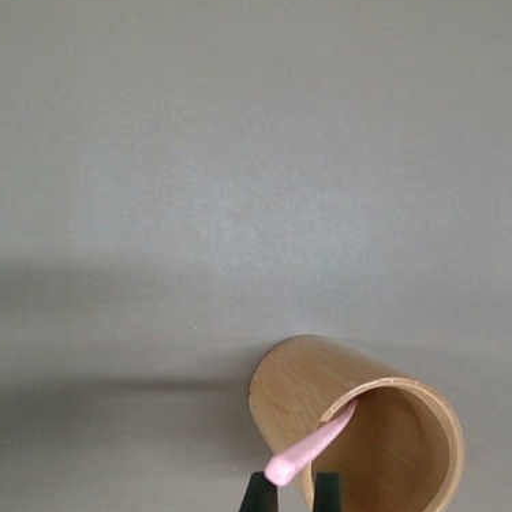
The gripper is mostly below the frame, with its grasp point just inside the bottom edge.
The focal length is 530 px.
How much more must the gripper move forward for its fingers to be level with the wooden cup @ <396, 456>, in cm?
12.0 centimeters

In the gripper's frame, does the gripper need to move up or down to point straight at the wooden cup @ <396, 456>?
down

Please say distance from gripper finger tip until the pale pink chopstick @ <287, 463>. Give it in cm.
1.2 centimeters

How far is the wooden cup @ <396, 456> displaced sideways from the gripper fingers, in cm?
4.8 centimeters to the right

